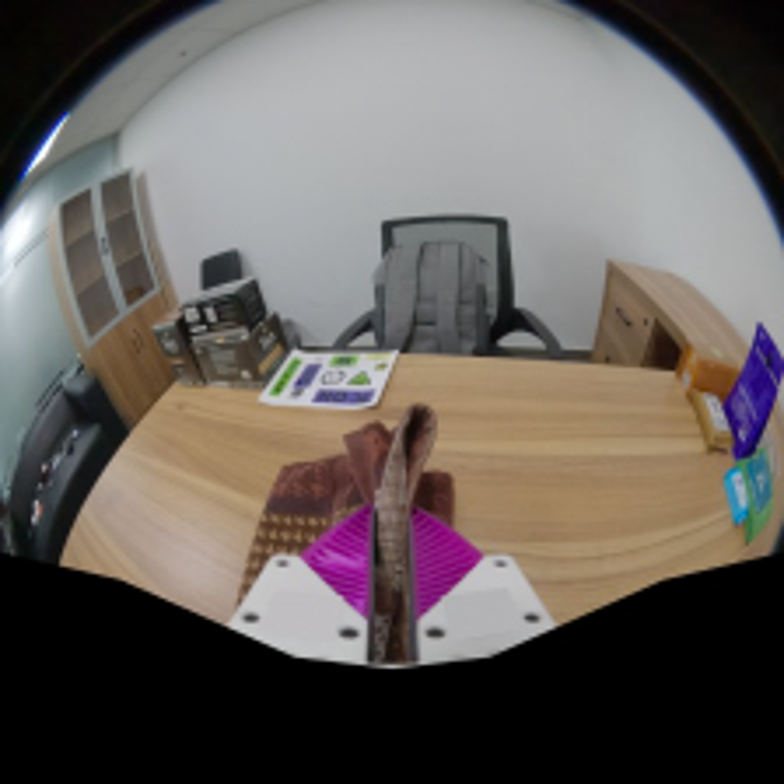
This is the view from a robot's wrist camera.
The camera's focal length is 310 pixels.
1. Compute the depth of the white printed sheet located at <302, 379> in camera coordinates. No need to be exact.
48 cm
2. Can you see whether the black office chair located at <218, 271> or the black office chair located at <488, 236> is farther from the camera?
the black office chair located at <218, 271>
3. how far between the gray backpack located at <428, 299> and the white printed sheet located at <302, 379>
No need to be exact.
48 cm
